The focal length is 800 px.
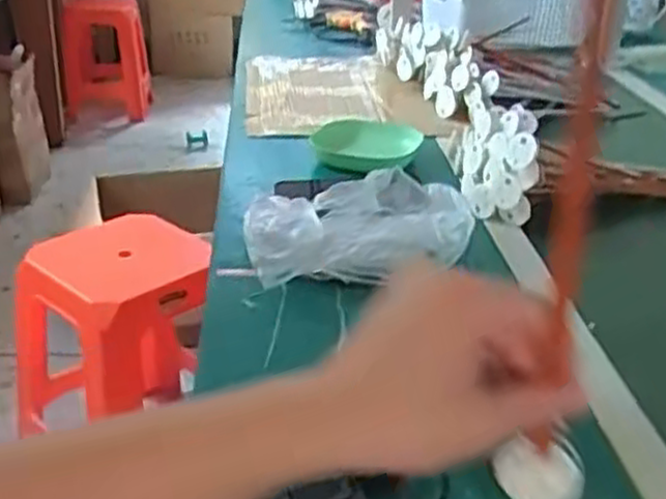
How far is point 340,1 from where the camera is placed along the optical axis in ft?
7.45

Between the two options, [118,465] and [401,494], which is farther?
[401,494]

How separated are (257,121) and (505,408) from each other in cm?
101.6

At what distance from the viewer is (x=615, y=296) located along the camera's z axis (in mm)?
1154

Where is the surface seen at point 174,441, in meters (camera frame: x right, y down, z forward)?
(-0.067, 0.081, 0.337)

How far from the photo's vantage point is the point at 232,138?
49.08 inches

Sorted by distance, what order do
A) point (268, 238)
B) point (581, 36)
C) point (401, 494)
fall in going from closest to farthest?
point (401, 494)
point (268, 238)
point (581, 36)

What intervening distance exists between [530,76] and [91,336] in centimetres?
95.3

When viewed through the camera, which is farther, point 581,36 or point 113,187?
point 113,187

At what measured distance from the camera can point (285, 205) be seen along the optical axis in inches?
31.42

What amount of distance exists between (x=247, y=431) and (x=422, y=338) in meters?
0.08

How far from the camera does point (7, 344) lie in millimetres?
2130

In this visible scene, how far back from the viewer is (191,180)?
7.670 feet

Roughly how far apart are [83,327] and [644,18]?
5.529 feet

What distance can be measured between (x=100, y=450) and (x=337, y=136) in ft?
2.81

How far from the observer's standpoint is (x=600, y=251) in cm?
114.6

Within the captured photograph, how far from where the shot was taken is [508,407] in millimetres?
338

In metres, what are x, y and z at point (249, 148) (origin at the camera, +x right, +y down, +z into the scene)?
(-0.127, -0.153, 1.212)

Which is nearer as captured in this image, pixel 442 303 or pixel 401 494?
pixel 442 303

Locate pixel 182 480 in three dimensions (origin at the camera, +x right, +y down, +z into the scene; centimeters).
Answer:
(-6.4, 9.9, 34.1)

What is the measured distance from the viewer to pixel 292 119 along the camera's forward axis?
129.8 cm

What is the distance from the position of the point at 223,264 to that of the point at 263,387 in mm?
480

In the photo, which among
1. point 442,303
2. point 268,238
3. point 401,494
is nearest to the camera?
point 442,303
